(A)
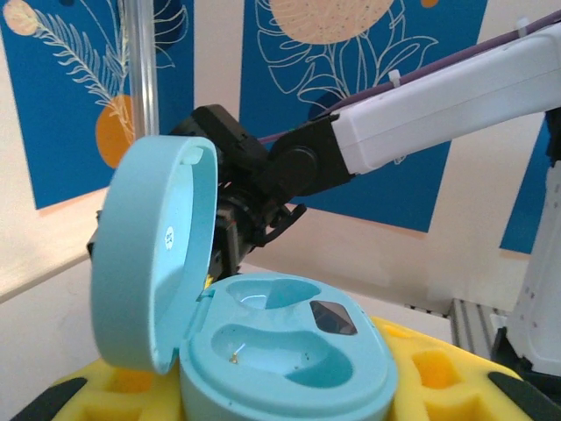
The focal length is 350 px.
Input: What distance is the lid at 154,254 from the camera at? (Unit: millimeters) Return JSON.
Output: {"answer_mm": 62}
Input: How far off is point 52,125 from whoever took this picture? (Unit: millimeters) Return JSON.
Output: {"answer_mm": 606}
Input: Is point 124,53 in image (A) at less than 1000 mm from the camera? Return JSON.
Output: {"answer": true}
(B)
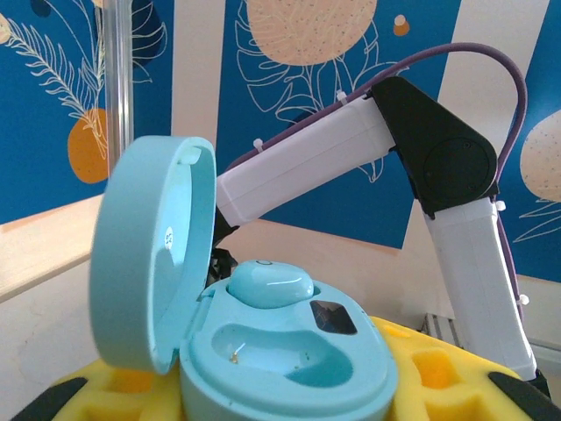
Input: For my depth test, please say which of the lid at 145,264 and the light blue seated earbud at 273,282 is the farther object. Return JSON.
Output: {"answer": "light blue seated earbud"}
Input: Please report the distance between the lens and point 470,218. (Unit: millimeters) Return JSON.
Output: {"answer_mm": 297}
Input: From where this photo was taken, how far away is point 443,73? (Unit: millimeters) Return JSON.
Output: {"answer_mm": 586}
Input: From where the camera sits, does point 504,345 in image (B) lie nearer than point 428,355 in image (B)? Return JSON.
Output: {"answer": false}
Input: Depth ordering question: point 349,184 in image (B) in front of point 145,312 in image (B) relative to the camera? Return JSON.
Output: {"answer": false}
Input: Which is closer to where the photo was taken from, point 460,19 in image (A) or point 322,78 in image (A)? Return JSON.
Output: {"answer": "point 460,19 in image (A)"}
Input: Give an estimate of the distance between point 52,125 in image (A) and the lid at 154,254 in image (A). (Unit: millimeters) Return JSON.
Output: {"answer_mm": 684}
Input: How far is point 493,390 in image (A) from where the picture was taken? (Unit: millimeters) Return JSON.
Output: {"answer_mm": 65}
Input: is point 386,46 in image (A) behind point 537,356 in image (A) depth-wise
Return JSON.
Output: {"answer": true}
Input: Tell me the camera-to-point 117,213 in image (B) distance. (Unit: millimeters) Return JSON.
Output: {"answer_mm": 61}
